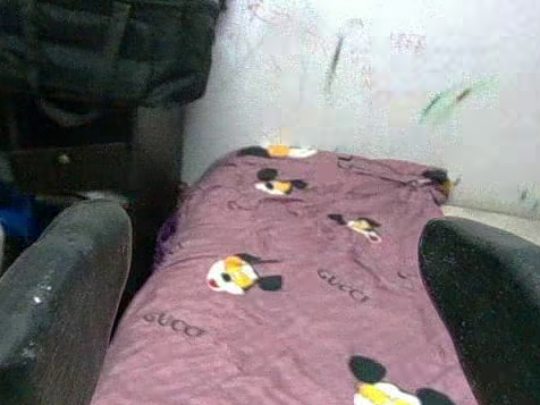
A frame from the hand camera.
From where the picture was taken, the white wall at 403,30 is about 1.174 m away.
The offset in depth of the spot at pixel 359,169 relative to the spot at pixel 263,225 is 0.283 m.
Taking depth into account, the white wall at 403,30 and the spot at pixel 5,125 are 0.972 m apart.
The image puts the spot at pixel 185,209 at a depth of 1.077 m.
